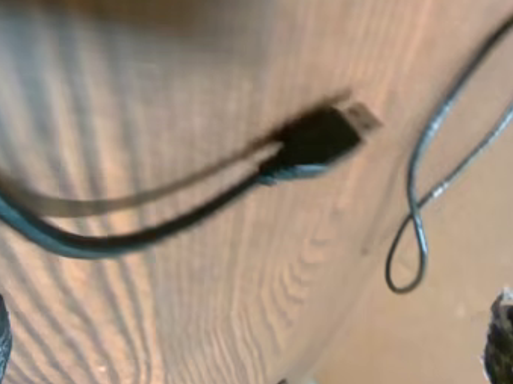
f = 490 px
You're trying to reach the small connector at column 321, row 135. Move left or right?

Right

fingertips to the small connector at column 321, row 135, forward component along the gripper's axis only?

Approx. 7.0 cm

